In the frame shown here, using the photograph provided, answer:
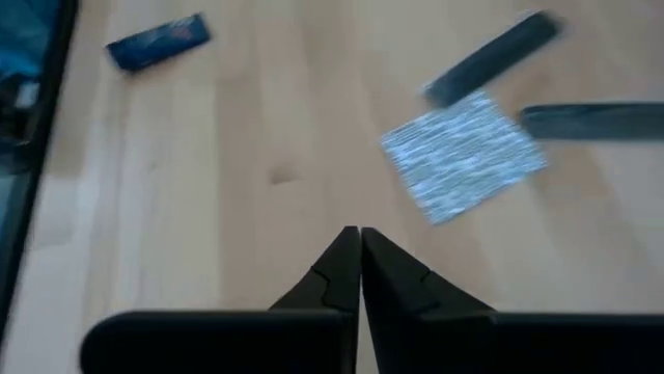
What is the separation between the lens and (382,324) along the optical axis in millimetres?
82

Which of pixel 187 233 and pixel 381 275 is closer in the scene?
pixel 381 275

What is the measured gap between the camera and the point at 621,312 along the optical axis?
196 mm

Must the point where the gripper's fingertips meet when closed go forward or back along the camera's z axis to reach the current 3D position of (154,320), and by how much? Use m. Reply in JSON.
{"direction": "back", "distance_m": 0.074}

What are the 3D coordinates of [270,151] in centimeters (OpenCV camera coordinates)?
(-5.1, -2.9, 28.7)

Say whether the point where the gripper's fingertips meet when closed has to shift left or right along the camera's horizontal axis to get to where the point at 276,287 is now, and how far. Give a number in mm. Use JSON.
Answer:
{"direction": "left", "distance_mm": 49}

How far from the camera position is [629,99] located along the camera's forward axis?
0.243 m

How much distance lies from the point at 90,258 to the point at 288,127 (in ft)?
0.657

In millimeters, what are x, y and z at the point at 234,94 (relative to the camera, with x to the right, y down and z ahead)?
(-90, -86, 319)

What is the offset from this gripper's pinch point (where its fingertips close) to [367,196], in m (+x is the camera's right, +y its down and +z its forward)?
(0.018, -0.010, 0.145)

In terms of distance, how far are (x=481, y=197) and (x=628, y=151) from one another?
103 millimetres

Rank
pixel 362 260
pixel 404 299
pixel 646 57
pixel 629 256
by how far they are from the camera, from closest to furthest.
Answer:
pixel 404 299 < pixel 362 260 < pixel 629 256 < pixel 646 57

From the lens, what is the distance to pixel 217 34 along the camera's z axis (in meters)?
0.357

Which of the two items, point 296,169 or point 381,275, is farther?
point 296,169

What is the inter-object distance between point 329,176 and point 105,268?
199mm

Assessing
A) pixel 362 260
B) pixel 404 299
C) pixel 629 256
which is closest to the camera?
pixel 404 299

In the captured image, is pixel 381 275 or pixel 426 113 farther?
pixel 426 113

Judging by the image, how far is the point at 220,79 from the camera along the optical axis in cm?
33.1

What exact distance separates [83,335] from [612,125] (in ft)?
1.381

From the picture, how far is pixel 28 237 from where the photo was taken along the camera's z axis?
30.4cm

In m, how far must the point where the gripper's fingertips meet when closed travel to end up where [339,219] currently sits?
0.142

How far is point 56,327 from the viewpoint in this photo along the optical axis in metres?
0.263

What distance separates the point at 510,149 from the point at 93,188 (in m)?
0.358

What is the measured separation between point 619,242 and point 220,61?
0.358 metres

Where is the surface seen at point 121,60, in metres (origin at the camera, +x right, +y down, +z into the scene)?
(-0.213, -0.127, 0.343)

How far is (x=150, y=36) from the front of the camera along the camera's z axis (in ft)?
1.132

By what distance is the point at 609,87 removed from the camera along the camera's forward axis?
0.817ft
